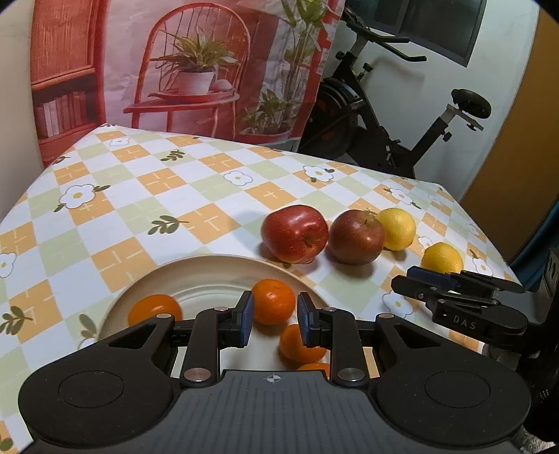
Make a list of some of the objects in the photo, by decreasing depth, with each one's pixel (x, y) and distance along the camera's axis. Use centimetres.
black exercise bike: [342, 120]; 125.2 cm
yellow lemon: [399, 226]; 30.7 cm
yellow lemon: [441, 257]; 27.9 cm
red apple: [356, 237]; 26.4 cm
red apple: [293, 234]; 24.2 cm
beige plate: [198, 283]; 22.0 cm
orange fruit: [274, 302]; 19.6 cm
orange fruit: [291, 345]; 17.7 cm
orange fruit: [151, 306]; 16.7 cm

